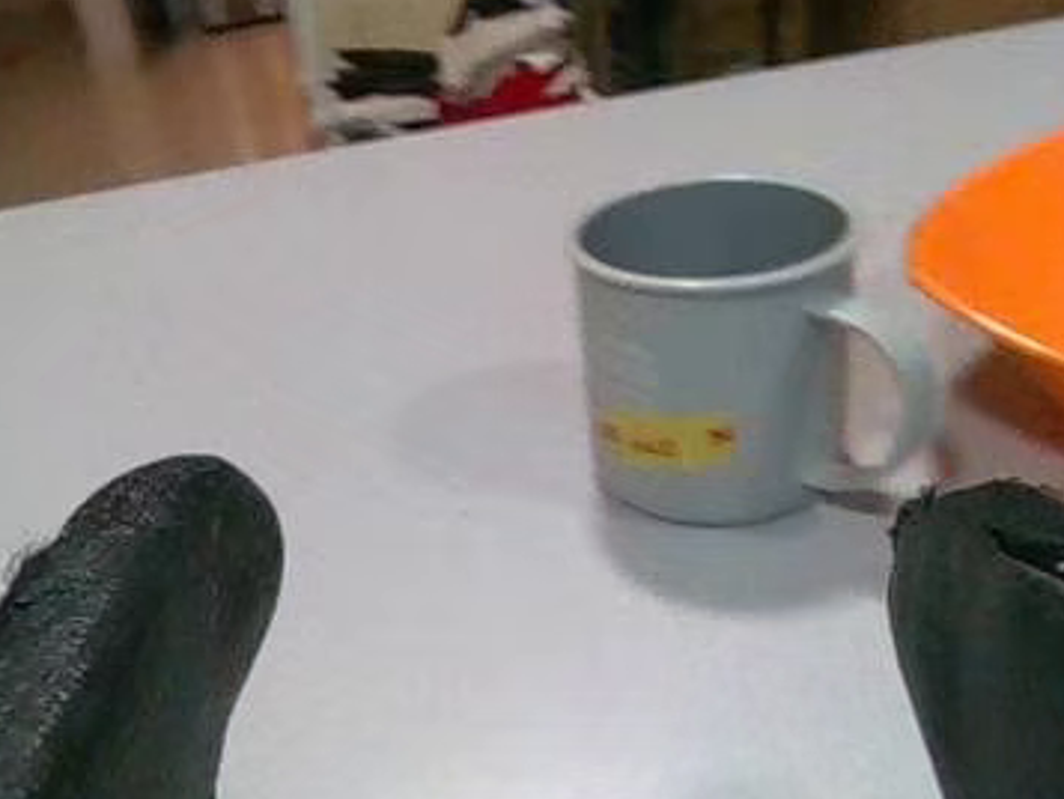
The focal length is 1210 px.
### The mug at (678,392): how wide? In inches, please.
About 3.3 inches.

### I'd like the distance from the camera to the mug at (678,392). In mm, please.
315 millimeters or so.

